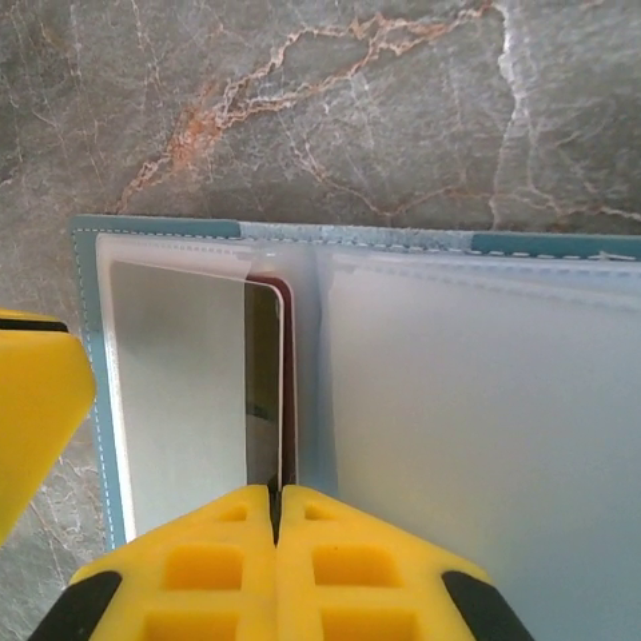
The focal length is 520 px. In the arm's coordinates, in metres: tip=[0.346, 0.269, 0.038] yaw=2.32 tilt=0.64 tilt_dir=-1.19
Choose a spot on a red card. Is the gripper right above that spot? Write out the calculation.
Red card: at (283, 402)
Where the gripper would land: (318, 480)
Gap right in the image ~ -0.005 m
Gap up in the image ~ 0.018 m
Image right, in the arm's axes = (cos(yaw), sin(yaw)) = (cos(2.32), sin(2.32)) = (-0.681, 0.732)
Image up, in the arm's axes = (-sin(yaw), cos(yaw)) = (-0.732, -0.681)
Move = gap right * image right + gap up * image up = -0.005 * (-0.681, 0.732) + 0.018 * (-0.732, -0.681) = (-0.010, -0.016) m
Target = tip + move = (0.346, 0.269) + (-0.010, -0.016) = (0.336, 0.253) m
Length of the move = sqrt((-0.010)**2 + (-0.016)**2) = 0.019 m
Lined up (within 0.02 m)? 0.019 < 0.02, so yes
